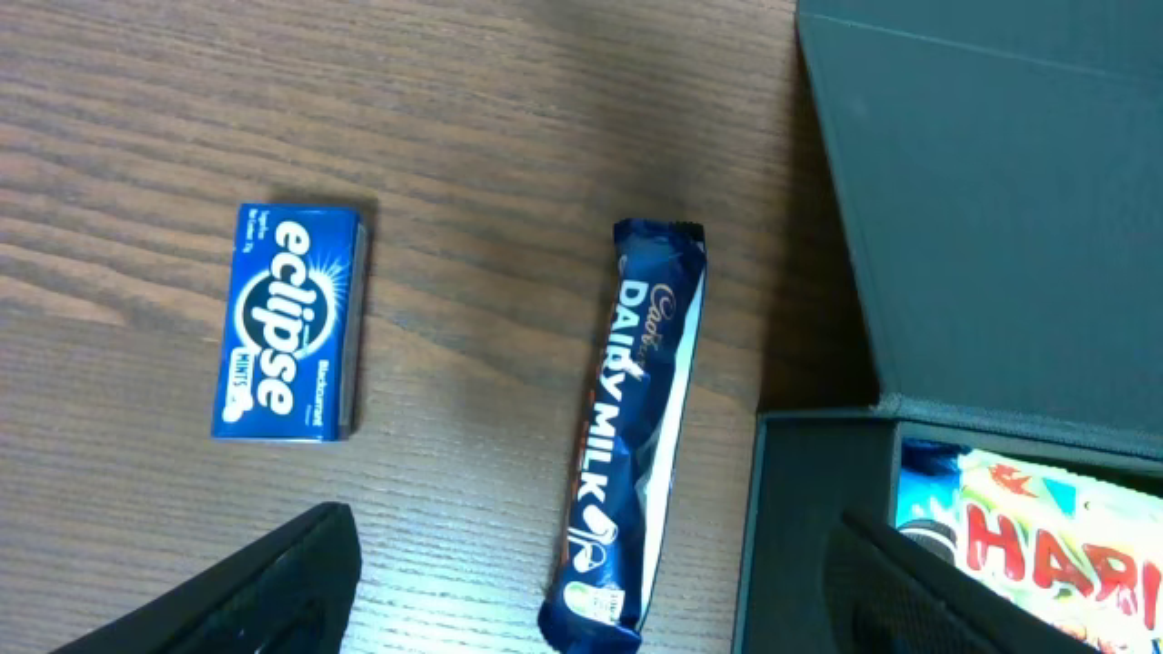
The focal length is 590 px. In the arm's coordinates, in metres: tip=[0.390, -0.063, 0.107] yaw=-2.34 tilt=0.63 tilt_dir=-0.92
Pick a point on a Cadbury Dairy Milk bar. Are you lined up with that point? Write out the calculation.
Cadbury Dairy Milk bar: pixel (636, 456)
Where the gripper would land if lowered straight down: (546, 475)
Error right in the picture ≈ 0.027 m
Error up in the picture ≈ 0.008 m
Picture right, in the arm's axes = (cos(yaw), sin(yaw)) = (cos(-2.34), sin(-2.34)) = (-0.696, -0.718)
Picture up, in the arm's axes = (-sin(yaw), cos(yaw)) = (0.718, -0.696)
Move = error right × picture right + error up × picture up = 0.027 × (-0.696, -0.718) + 0.008 × (0.718, -0.696) = (-0.013, -0.025) m
New position = tip + move = (0.390, -0.063) + (-0.013, -0.025) = (0.377, -0.088) m
Length of the move = √((-0.013)² + (-0.025)²) = 0.028 m
Lined up (within 0.02 m)? 0.028 ≥ 0.02, so no
